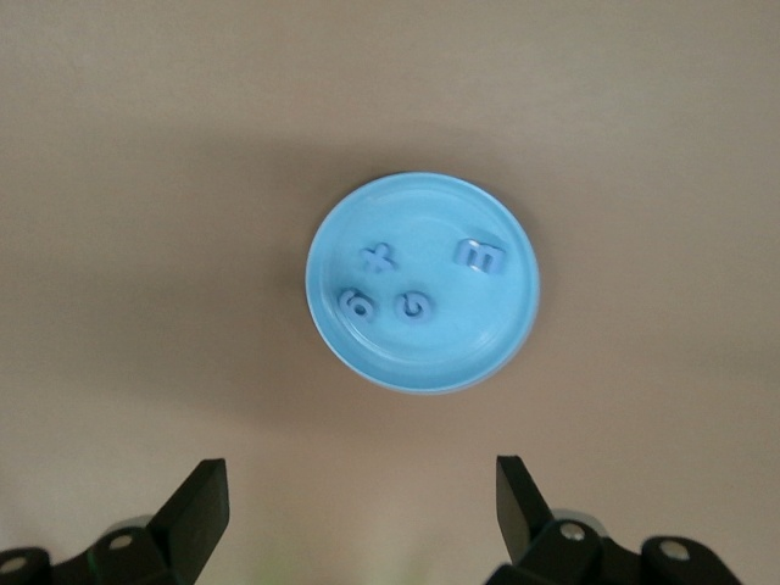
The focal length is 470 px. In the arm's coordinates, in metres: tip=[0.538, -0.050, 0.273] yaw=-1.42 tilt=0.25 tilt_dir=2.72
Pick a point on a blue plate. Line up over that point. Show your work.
Blue plate: at (423, 273)
Spot straight below the gripper: (418, 265)
Gap right in the picture ~ 0.005 m
Gap up in the picture ~ -0.008 m
Picture right, in the arm's axes = (cos(yaw), sin(yaw)) = (cos(-1.42), sin(-1.42)) = (0.150, -0.989)
Picture up, in the arm's axes = (-sin(yaw), cos(yaw)) = (0.989, 0.150)
Move = gap right * picture right + gap up * picture up = 0.005 * (0.150, -0.989) + (-0.008) * (0.989, 0.150) = (-0.007, -0.006) m
Target = tip + move = (0.538, -0.050) + (-0.007, -0.006) = (0.531, -0.056) m
Distance to move = sqrt((-0.007)**2 + (-0.006)**2) = 0.009 m
Lined up to begin with (within 0.02 m)? 0.009 < 0.02, so yes
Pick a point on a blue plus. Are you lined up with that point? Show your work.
Blue plus: at (378, 258)
Spot straight below the gripper: (418, 265)
Gap right in the picture ~ -0.034 m
Gap up in the picture ~ 0.006 m
Picture right, in the arm's axes = (cos(yaw), sin(yaw)) = (cos(-1.42), sin(-1.42)) = (0.150, -0.989)
Picture up, in the arm's axes = (-sin(yaw), cos(yaw)) = (0.989, 0.150)
Move = gap right * picture right + gap up * picture up = -0.034 * (0.150, -0.989) + 0.006 * (0.989, 0.150) = (0.001, 0.035) m
Target = tip + move = (0.538, -0.050) + (0.001, 0.035) = (0.539, -0.015) m
Distance to move = sqrt(0.001**2 + 0.035**2) = 0.035 m
Lined up (within 0.02 m)? 0.035 >= 0.02, so no
